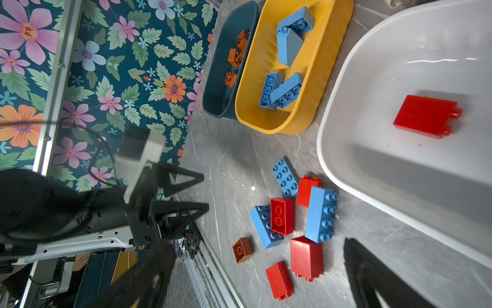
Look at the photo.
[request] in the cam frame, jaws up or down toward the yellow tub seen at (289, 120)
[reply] For the jaws to point directly at the yellow tub, the camera frame direction is up.
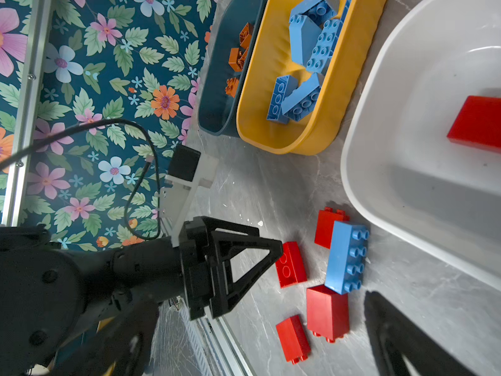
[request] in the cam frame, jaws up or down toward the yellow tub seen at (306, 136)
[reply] For the jaws to point directly at the yellow tub, the camera frame direction is up.
